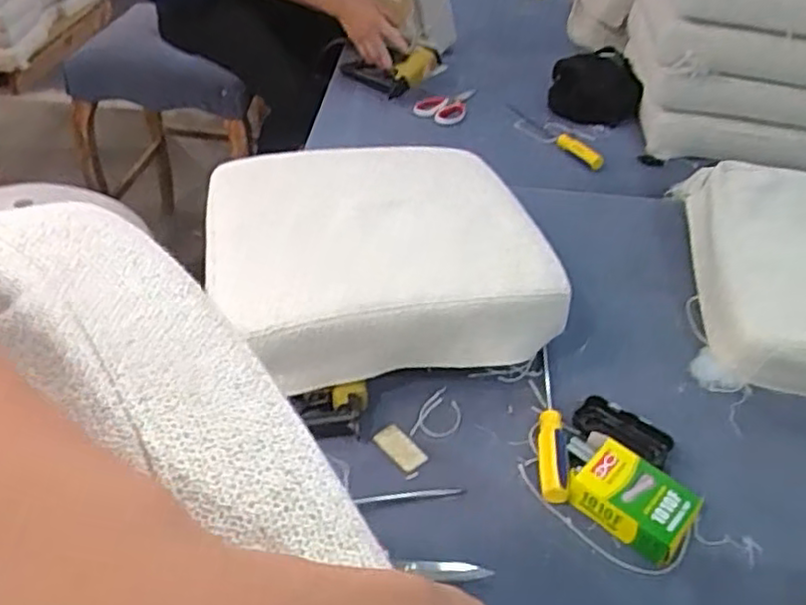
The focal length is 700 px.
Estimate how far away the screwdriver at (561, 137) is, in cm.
137.5
